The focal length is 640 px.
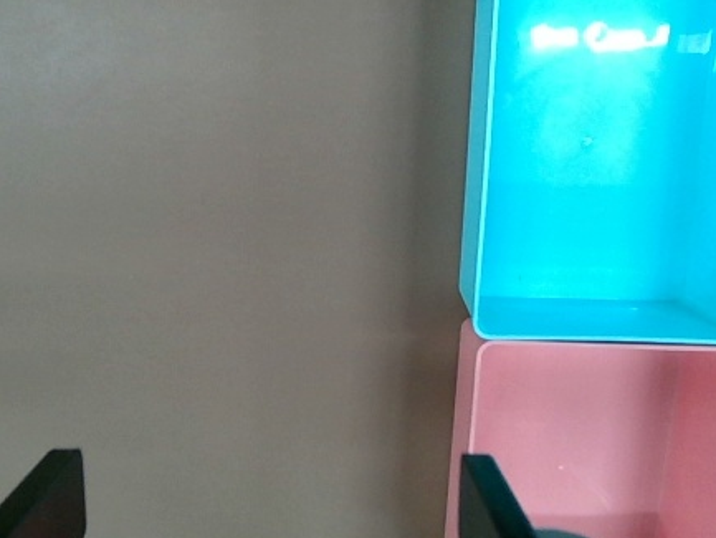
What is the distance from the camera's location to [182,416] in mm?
639

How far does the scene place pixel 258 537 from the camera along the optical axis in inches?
26.43

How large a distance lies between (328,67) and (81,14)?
0.752 ft

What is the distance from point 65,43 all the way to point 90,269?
211 millimetres

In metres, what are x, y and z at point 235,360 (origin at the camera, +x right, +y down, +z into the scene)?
(-0.121, 0.089, 0.630)

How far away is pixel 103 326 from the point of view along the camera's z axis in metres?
0.615

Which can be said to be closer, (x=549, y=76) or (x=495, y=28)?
(x=495, y=28)

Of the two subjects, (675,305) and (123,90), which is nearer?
(123,90)

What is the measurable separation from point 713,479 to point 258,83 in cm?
55.0

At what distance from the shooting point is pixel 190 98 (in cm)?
57.5

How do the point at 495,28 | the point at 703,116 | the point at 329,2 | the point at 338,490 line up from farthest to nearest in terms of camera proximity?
the point at 338,490 > the point at 703,116 > the point at 329,2 > the point at 495,28

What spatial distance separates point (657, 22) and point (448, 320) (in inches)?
13.24

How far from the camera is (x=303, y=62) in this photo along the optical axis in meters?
0.575

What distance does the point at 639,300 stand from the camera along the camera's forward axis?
0.641 metres

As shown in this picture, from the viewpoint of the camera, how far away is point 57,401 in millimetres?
628

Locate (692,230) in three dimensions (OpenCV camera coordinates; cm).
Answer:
(31.6, -3.7, 62.3)

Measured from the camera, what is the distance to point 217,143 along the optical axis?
585mm
